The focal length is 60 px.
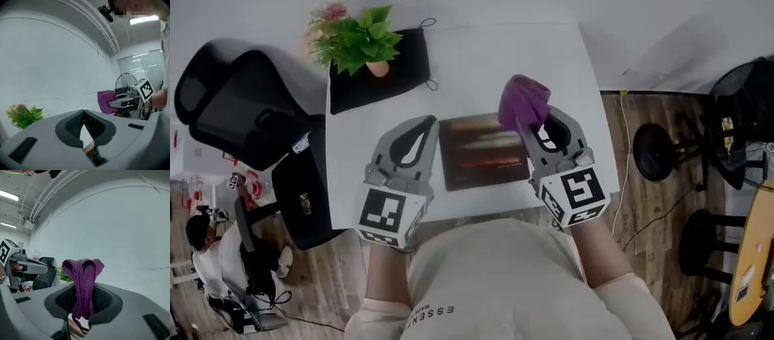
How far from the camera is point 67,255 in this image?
0.742 meters

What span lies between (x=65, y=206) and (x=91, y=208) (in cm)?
83.2

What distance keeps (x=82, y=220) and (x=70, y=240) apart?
320 millimetres

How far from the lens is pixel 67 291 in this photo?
0.249 ft

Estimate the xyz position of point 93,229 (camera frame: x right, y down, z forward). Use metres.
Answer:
(0.095, -0.274, 0.577)

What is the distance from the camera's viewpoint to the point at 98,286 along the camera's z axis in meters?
0.086

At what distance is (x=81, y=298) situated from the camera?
8.1cm

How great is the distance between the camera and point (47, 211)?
5.488 ft

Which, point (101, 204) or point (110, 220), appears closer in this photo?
point (110, 220)

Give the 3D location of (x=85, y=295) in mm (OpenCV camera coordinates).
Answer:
(0, 66, 81)

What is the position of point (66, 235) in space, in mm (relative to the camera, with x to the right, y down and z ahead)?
(-281, -296, 807)

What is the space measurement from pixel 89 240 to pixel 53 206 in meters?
2.129

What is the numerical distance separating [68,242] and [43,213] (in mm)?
2745

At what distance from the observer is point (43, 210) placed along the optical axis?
6.652 feet

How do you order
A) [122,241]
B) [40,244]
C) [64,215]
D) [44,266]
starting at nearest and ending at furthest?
[44,266], [122,241], [64,215], [40,244]

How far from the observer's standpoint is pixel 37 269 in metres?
0.139

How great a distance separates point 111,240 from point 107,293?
49.1 centimetres

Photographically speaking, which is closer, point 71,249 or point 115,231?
point 115,231

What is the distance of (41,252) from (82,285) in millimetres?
1700

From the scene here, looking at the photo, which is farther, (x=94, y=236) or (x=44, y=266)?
(x=94, y=236)

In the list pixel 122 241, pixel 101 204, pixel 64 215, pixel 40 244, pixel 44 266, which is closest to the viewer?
pixel 44 266

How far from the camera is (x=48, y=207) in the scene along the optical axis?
1.754 meters

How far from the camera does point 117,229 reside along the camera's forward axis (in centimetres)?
44.6
